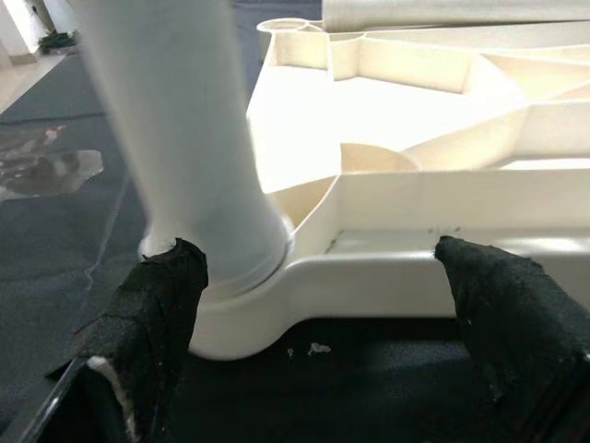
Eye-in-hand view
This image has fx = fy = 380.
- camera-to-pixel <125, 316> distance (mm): 64
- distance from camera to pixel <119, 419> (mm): 61
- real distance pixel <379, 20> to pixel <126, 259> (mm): 312
